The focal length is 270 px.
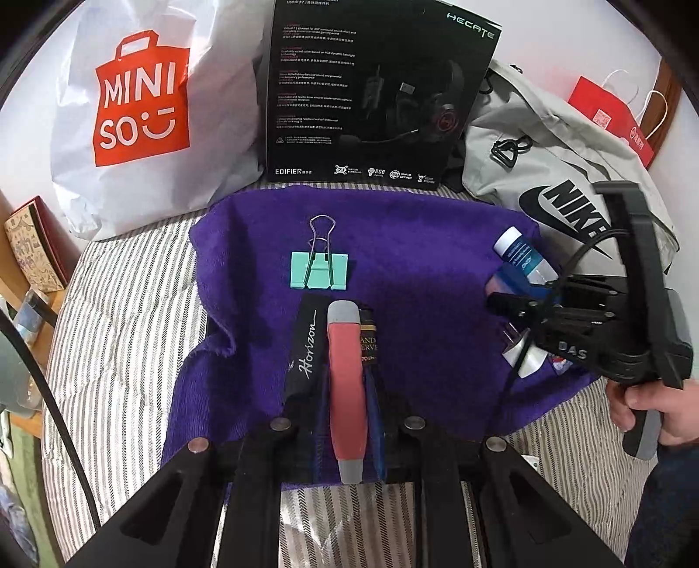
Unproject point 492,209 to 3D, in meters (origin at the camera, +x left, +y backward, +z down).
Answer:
(-0.162, -0.251, -0.104)

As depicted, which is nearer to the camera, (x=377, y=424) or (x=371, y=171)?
(x=377, y=424)

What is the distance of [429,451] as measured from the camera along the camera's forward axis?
0.06 metres

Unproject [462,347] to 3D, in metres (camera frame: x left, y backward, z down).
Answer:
(-0.091, -0.193, 0.034)

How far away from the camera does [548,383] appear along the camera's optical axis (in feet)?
0.60

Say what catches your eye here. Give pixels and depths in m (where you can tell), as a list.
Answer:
- dark tube (369, 341): 0.173 m
- grey Nike bag (559, 188): 0.213 m
- black Horizon bar (306, 350): 0.163 m
- black headset box (376, 96): 0.197 m
- teal binder clip (319, 270): 0.194 m
- white Miniso bag (140, 105)

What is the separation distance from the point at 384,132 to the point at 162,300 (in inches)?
10.29

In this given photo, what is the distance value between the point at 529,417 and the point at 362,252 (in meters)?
0.20

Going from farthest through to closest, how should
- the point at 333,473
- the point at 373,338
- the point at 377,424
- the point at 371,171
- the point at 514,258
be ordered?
the point at 371,171 > the point at 514,258 > the point at 373,338 > the point at 333,473 > the point at 377,424

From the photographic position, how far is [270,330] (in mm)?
177

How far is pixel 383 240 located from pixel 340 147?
112mm

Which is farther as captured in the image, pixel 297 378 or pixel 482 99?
pixel 482 99

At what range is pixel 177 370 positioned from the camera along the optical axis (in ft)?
0.51

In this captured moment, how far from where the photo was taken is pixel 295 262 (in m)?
0.19

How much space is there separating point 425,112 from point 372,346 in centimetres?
23.5

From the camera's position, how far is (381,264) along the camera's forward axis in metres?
0.22

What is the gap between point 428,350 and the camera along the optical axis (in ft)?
0.61

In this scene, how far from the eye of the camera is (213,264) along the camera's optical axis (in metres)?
0.16
